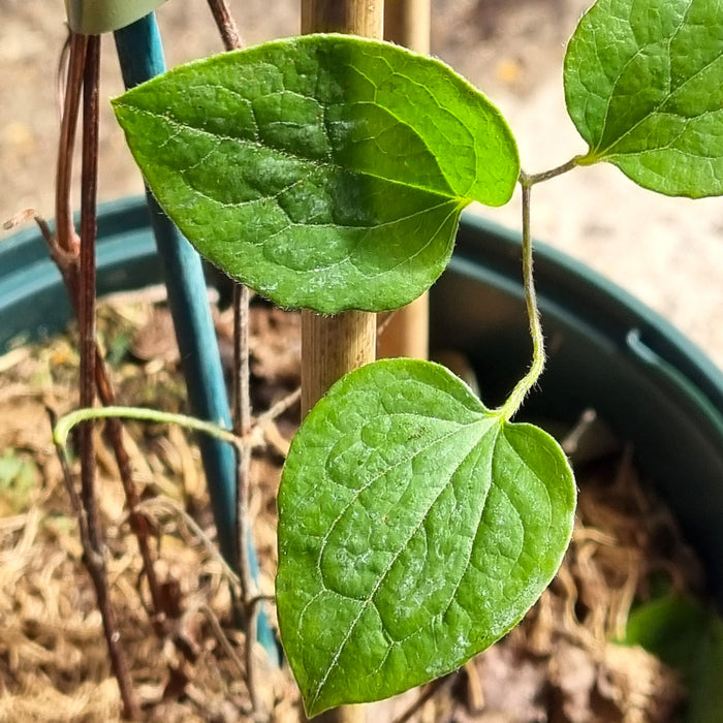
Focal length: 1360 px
- Could you check if the red-brown stem @ x=240, y=418 is closer to the camera than 210 mm? Write 1 for yes and 0 for no.
= 0
- At what distance from the camera does the blue plastic stake @ x=192, y=322 appear, in mm?
= 311
- Say which is more distant from the camera: pixel x=191, y=272 or pixel x=627, y=46.
= pixel x=191, y=272
